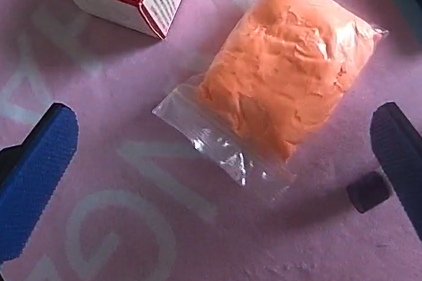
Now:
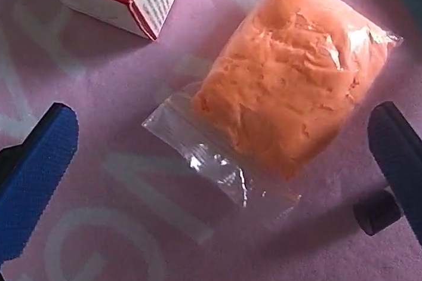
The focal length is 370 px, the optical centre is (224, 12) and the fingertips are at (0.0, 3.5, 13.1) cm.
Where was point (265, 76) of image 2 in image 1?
[260, 67]
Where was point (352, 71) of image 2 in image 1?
[339, 61]
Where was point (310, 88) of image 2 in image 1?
[300, 77]
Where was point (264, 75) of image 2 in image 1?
[259, 66]
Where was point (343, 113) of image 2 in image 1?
[332, 99]
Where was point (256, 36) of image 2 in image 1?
[251, 31]
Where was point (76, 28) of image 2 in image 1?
[92, 30]
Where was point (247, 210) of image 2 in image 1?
[248, 189]
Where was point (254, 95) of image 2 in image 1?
[251, 84]
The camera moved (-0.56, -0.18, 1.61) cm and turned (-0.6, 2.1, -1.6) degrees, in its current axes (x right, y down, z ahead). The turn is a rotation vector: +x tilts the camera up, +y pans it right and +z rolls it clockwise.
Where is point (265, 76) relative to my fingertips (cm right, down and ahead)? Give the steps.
Same point in image 1: (260, 67)
Lens distortion: small
Corrected for the turn = (260, 67) rotated by (0.6, -2.1, 1.6) degrees = (245, 64)
Shift in x = 245 - 265 = -20 px
Pixels from centre = 245 - 224 = 21 px
Depth = (focal length × move right - pixels from centre × move ahead) / shift = (370 × (-0.56) - 21 × 1.61) / (-20) = (-207.2 - 33.81) / (-20) = -241.01 / (-20) = 12.1 cm
Right of the camera = (x - centre x) × depth / focal length = (265 - 224) × 12.1 / 370 = 1.3 cm
Down from the camera = (y - centre y) × depth / focal length = (76 - 12) × 12.1 / 370 = 2.1 cm
From the fingertips = (right, down, depth) - fingertips = (1.3, 2.1, 12.1) - (0.0, 3.5, 13.1) = (1.3, -1.4, -1.0) cm
Between the fingers? maybe
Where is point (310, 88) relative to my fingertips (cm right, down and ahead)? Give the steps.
Same point in image 1: (300, 77)
Lens distortion: small
Corrected for the turn = (300, 77) rotated by (0.6, -2.1, 1.6) degrees = (284, 74)
Shift in x = 284 - 310 = -26 px
Pixels from centre = 284 - 224 = 60 px
Depth = (focal length × move right - pixels from centre × move ahead) / shift = (370 × (-0.56) - 60 × 1.61) / (-26) = (-207.2 - 96.6) / (-26) = -303.8 / (-26) = 11.7 cm
Right of the camera = (x - centre x) × depth / focal length = (310 - 224) × 11.7 / 370 = 2.7 cm
Down from the camera = (y - centre y) × depth / focal length = (88 - 12) × 11.7 / 370 = 2.4 cm
From the fingertips = (right, down, depth) - fingertips = (2.7, 2.4, 11.7) - (0.0, 3.5, 13.1) = (2.7, -1.1, -1.4) cm
Between the fingers? maybe
